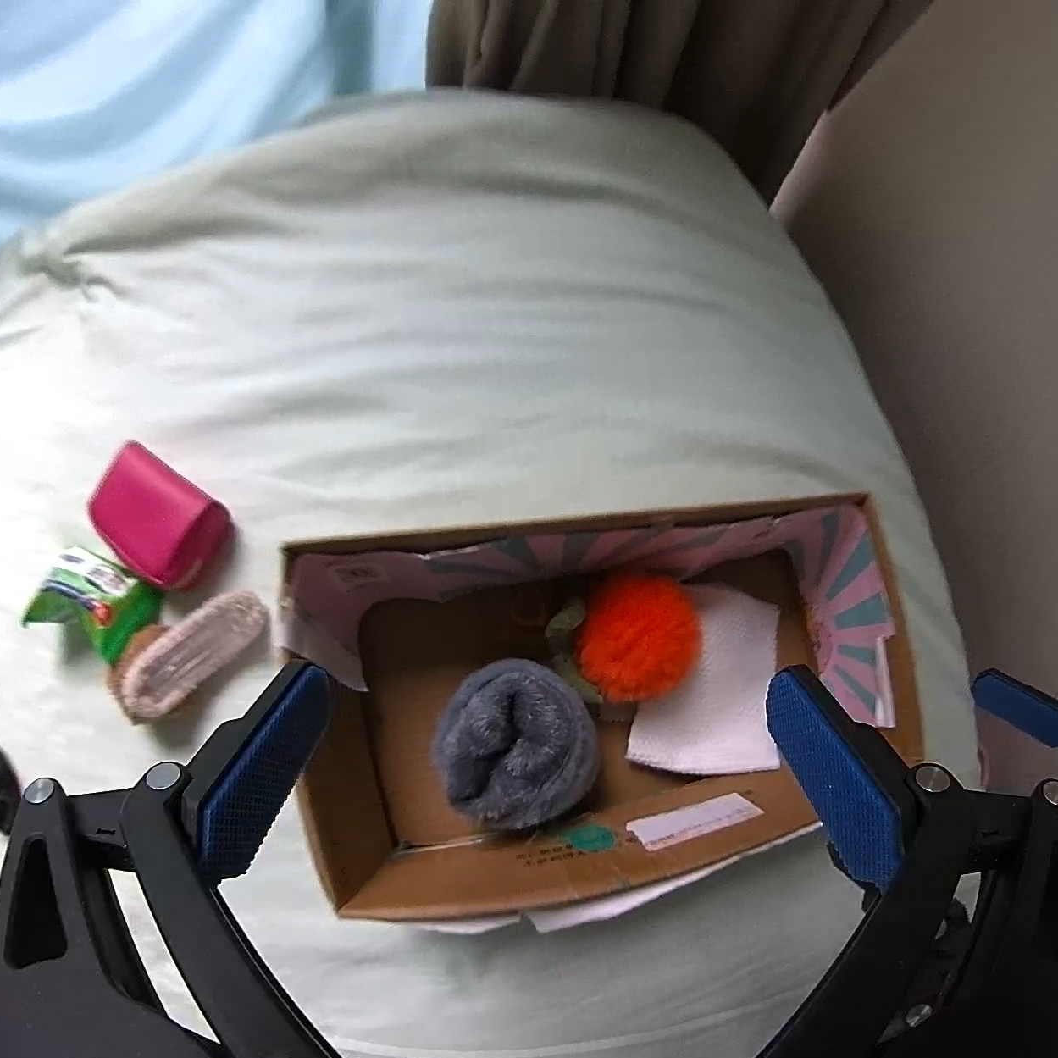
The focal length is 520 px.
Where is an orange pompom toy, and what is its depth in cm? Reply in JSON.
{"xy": [639, 636], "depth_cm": 24.3}
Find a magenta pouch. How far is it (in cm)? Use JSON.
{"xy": [155, 526], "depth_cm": 24.7}
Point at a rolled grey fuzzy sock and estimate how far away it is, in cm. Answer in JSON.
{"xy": [519, 753], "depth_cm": 21.1}
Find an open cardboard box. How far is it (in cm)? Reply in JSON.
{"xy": [347, 831], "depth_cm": 19.7}
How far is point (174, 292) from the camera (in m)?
0.325
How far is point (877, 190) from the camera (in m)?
0.436
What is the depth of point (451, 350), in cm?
34.2
